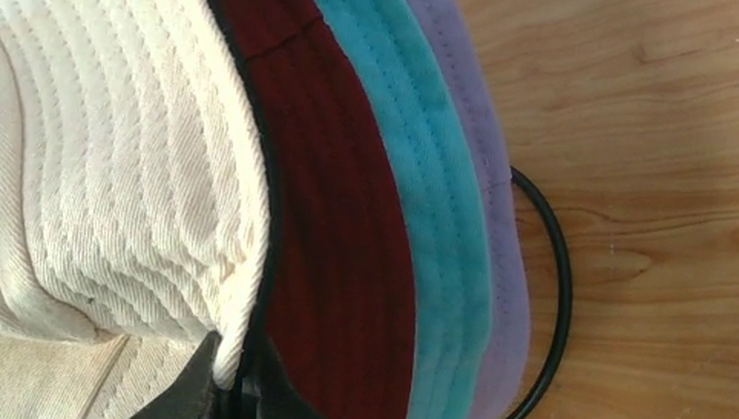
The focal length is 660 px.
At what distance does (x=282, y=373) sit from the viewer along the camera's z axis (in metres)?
0.11

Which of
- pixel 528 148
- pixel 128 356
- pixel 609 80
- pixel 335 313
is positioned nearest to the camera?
pixel 335 313

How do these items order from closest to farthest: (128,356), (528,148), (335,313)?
(335,313), (128,356), (528,148)

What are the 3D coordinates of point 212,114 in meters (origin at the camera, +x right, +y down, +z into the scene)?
(-0.034, -0.020, 0.140)

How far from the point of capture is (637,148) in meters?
0.27

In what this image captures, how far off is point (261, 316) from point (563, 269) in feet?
0.64

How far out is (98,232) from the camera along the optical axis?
148mm

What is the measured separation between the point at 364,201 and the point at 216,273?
0.120 feet

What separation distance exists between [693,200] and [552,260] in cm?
5.9

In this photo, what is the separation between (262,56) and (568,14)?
198 millimetres

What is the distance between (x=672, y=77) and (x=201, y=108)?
192mm

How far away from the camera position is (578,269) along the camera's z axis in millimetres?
279

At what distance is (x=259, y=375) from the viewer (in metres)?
0.11

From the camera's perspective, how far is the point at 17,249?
0.15 m

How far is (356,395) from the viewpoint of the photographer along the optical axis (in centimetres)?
14.7

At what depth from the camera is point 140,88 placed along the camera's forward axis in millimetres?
149

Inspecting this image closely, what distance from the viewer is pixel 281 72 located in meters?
0.15

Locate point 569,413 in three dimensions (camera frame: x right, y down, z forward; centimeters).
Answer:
(7.8, 8.1, 26.9)

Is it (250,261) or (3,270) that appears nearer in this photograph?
(250,261)

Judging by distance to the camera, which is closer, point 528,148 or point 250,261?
point 250,261

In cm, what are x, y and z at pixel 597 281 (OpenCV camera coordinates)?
(8.7, 2.9, 27.1)

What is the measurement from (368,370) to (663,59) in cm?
18.6

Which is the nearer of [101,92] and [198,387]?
[198,387]
